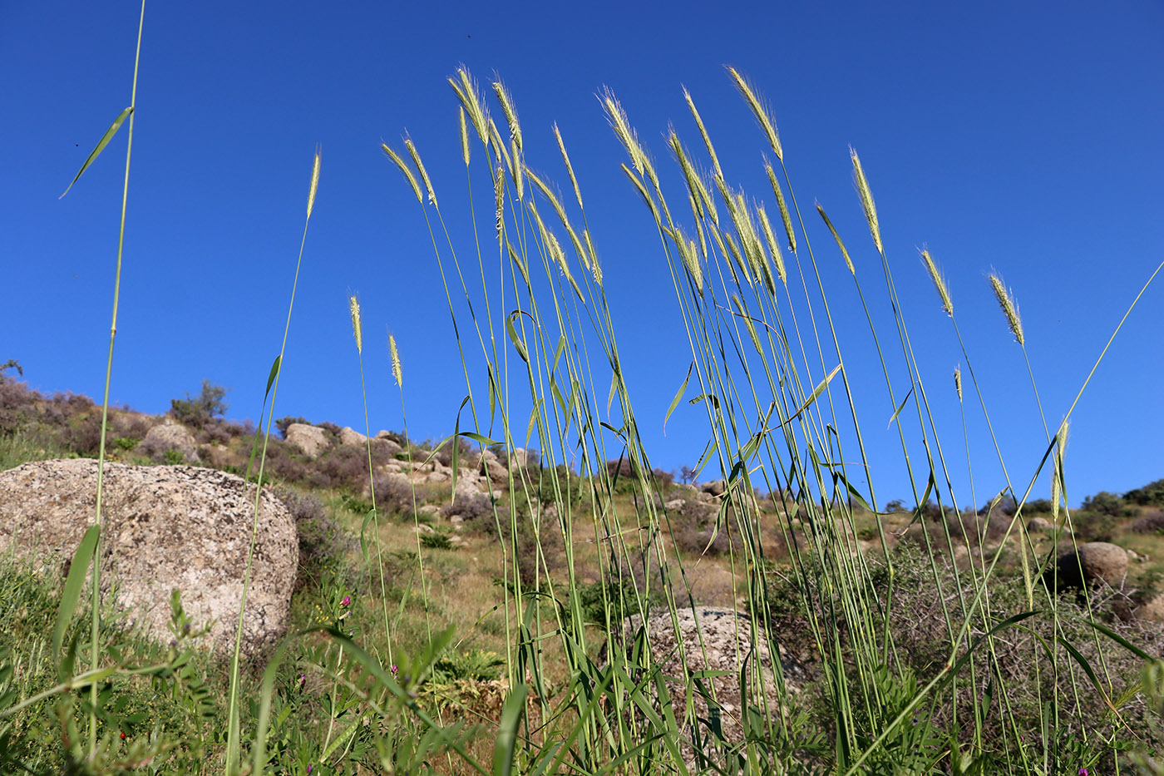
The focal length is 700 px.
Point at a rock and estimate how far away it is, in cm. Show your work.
Pixel: (716, 657)
Endpoints: (630, 618), (793, 692)
Span in the image = √((793 − 630)² + (692 − 618)²) = 179 px
True span ≈ 64.0 cm
Depth = focal length × true span / span in the image = 700 × 64.0 / 179 = 250.3 cm
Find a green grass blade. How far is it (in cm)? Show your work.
Pixel: (75, 585)
Endpoints: (52, 657), (95, 523)
Span in the image = √((95 − 52)² + (657 − 523)²) = 141 px
True span ≈ 13.2 cm
Depth = focal length × true span / span in the image = 700 × 13.2 / 141 = 65.5 cm
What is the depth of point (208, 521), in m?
2.956
